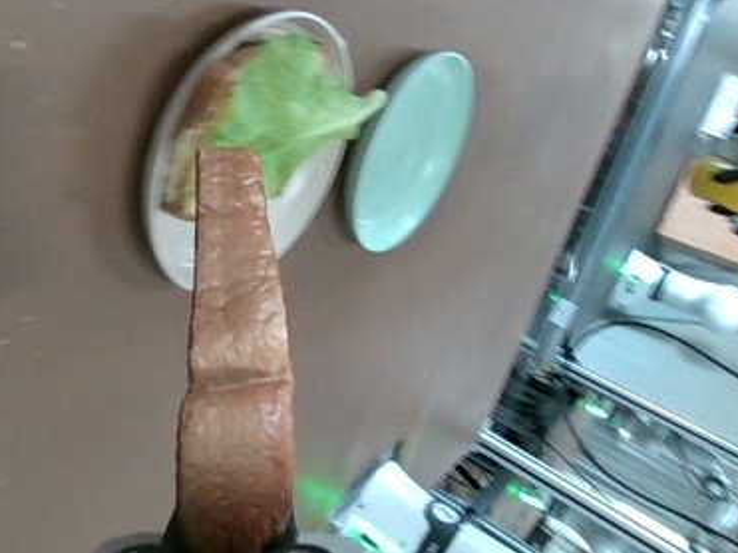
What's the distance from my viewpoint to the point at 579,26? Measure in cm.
Roughly 109.0 centimetres
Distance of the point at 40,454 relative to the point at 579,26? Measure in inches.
Roughly 36.0 inches
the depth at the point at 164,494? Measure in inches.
Roughly 26.0 inches
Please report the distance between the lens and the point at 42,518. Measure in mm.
Roughly 525 millimetres
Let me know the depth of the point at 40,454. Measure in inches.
Roughly 19.4 inches
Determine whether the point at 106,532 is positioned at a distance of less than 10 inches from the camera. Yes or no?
No
